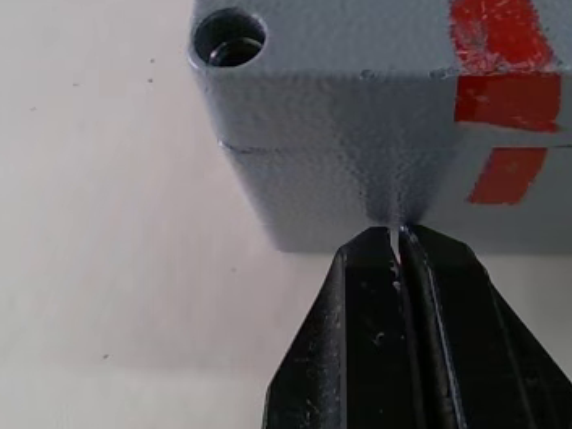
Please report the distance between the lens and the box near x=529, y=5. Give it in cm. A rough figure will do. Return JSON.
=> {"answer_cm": 7}
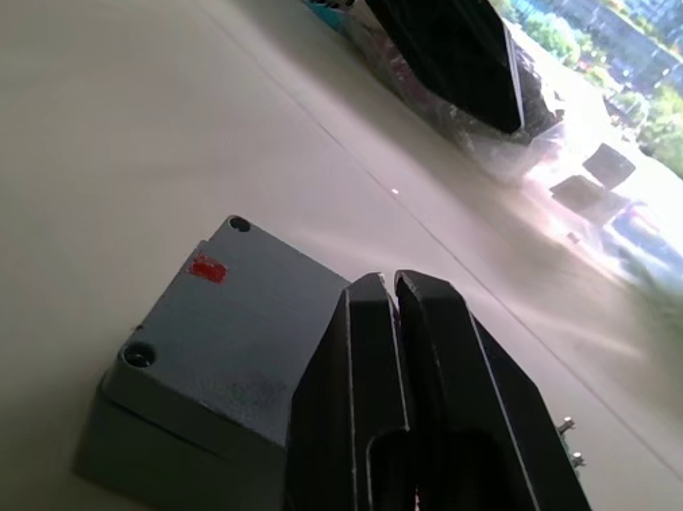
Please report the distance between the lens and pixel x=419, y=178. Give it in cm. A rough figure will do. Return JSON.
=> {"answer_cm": 43}
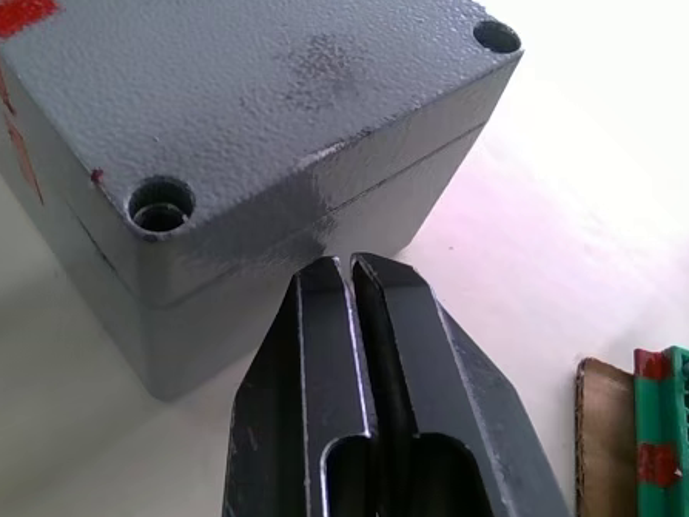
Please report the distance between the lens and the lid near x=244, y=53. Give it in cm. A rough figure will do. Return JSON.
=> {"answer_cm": 8}
